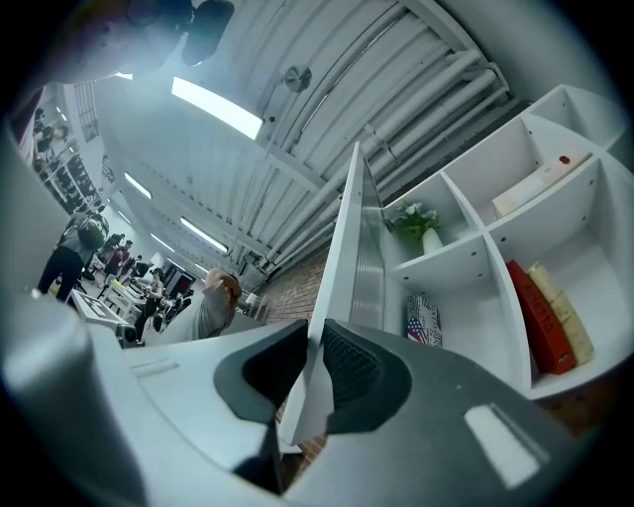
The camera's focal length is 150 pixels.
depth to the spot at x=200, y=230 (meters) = 2.49
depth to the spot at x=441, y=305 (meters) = 0.42
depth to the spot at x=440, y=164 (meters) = 0.81
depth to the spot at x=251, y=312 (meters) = 2.31
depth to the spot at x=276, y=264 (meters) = 2.59
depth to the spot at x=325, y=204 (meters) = 1.52
